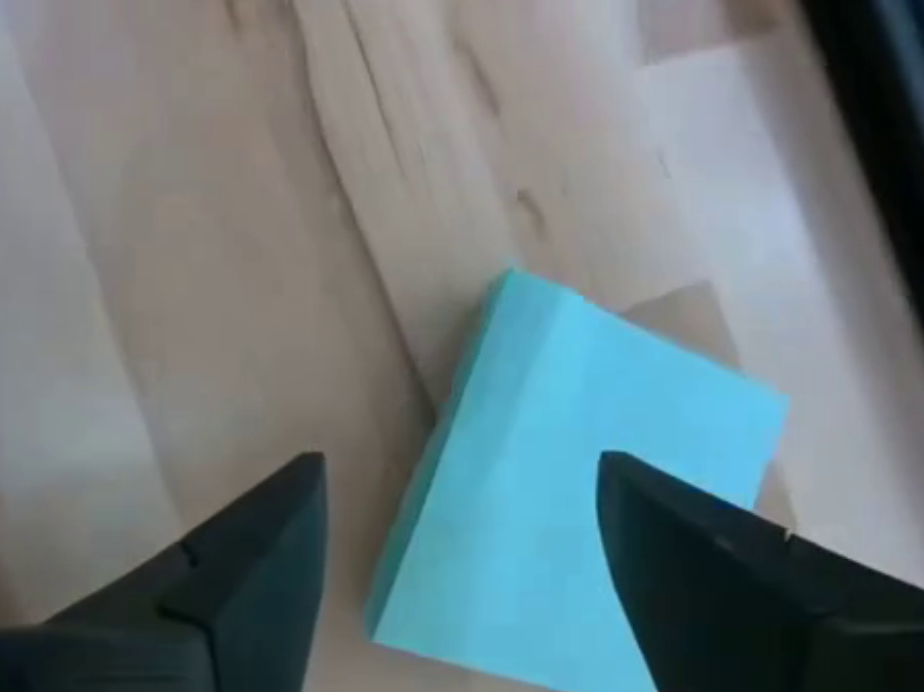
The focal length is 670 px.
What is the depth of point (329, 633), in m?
0.133
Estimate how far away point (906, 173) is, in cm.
16.0
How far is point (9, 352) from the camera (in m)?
0.128
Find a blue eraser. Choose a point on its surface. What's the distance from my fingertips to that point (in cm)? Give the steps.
Where the fingertips would meet: pixel (481, 478), depth ≈ 10.9 cm
Blue eraser: pixel (493, 598), depth ≈ 12.5 cm
Ahead = object depth − fingertip depth = 12.5 − 10.9 = 1.6 cm
Right of the fingertips ≈ 0.4 cm
Down from the fingertips ≈ 2.5 cm
Distance = √(ahead² + right² + down²) = √(1.6² + 0.4² + 2.5²) = 3.0 cm
